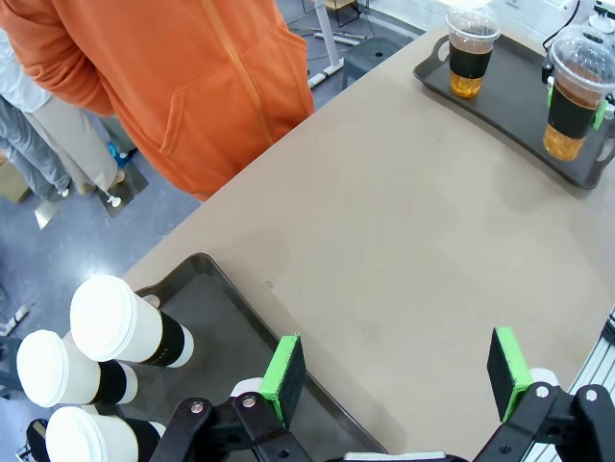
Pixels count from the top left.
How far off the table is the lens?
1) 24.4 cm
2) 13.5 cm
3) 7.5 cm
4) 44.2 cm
4
